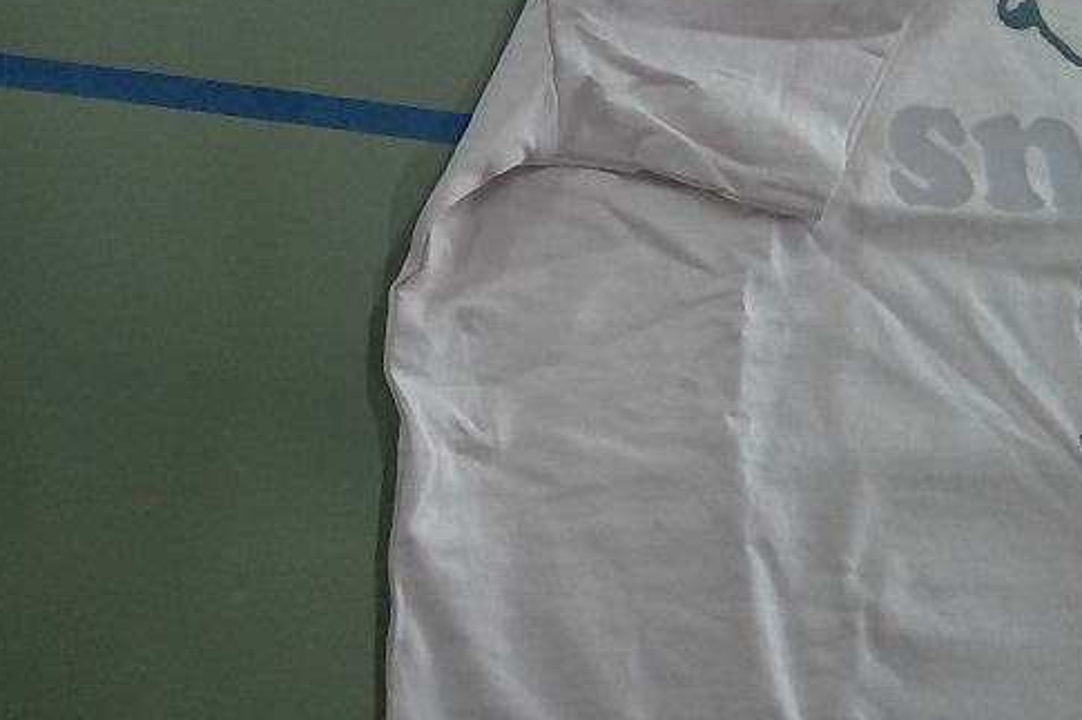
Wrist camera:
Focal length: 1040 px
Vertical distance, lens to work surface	11.2 inches
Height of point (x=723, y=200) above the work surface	0.0 inches
